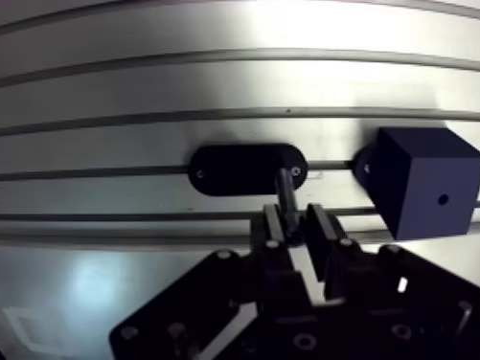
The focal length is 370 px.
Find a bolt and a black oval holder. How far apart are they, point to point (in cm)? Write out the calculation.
Bolt: pixel (128, 331), depth ≈ 9.2 cm
Black oval holder: pixel (233, 170), depth ≈ 30.6 cm
Offset in the image plane ≈ 6.0 cm
Depth offset = 30.6 − 9.2 = 21.4 cm
Straight-line distance = √(offset in the image plane² + depth offset²) = √(6.0² + 21.4²) = 22.2 cm
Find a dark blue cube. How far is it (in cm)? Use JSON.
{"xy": [425, 164], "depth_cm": 24.4}
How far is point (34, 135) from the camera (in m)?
0.32
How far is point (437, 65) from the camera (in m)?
0.28
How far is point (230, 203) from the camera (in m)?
0.34
